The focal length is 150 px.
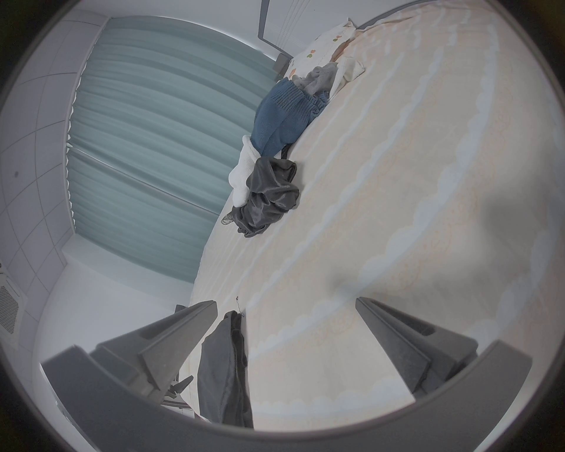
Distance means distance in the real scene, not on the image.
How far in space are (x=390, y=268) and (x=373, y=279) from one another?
0.048 feet

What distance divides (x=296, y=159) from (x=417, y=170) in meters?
0.25

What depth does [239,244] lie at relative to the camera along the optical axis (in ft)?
1.36

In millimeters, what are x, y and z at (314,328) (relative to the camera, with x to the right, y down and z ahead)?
(29, 91, 120)

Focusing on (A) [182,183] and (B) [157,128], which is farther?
(A) [182,183]

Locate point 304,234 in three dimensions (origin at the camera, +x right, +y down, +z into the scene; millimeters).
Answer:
(28, 10, 187)

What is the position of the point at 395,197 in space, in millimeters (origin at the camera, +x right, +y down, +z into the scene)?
(89, -23, 102)

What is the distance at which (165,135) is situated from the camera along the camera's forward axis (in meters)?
1.13

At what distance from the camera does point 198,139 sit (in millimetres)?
1252

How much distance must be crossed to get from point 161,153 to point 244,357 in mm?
1835

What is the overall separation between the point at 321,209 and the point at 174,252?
2.46 m

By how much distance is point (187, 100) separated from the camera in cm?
100.9

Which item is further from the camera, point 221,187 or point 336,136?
point 221,187

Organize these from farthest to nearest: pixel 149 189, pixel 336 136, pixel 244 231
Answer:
pixel 149 189 → pixel 244 231 → pixel 336 136

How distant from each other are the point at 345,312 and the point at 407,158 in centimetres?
13.5

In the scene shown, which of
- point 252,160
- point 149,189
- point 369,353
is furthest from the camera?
point 149,189

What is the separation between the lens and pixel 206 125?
1.20 metres

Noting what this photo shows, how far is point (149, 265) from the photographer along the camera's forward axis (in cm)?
198.8

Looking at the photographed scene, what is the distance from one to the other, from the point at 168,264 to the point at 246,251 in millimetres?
2481

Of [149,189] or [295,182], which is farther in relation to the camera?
[149,189]

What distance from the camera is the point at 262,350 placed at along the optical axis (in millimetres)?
165

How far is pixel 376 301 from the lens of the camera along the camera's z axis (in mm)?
77

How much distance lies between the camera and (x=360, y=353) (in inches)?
3.03
